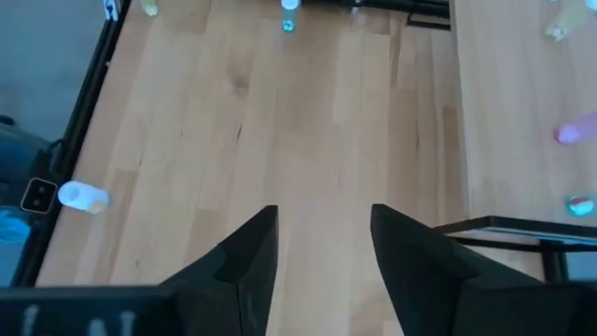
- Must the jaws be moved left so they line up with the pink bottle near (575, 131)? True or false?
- False.
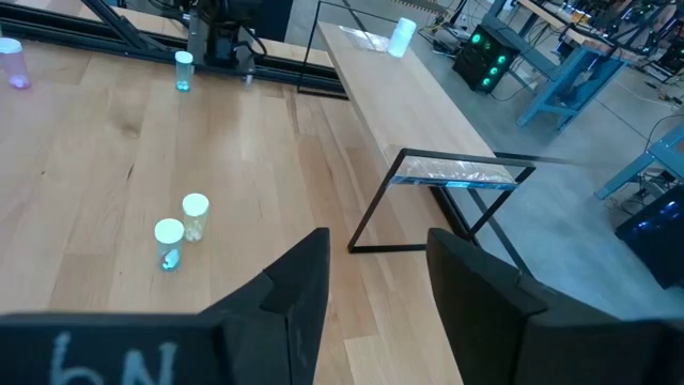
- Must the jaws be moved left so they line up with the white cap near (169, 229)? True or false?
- True.
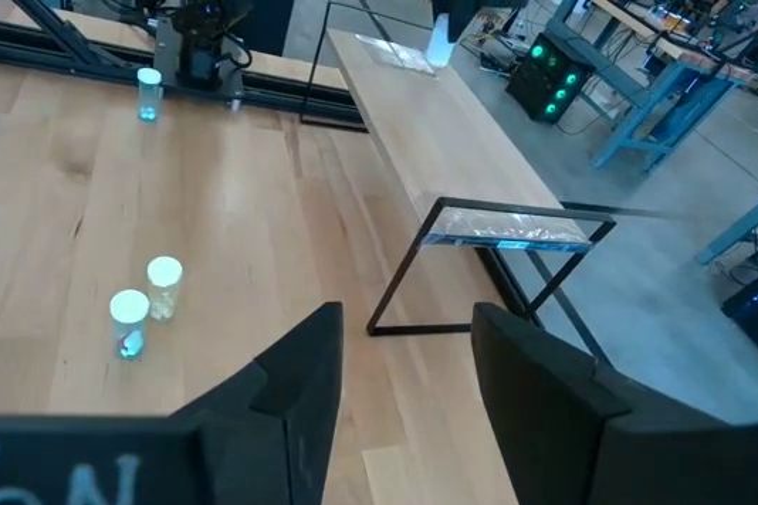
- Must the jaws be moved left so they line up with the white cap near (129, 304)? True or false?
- True.
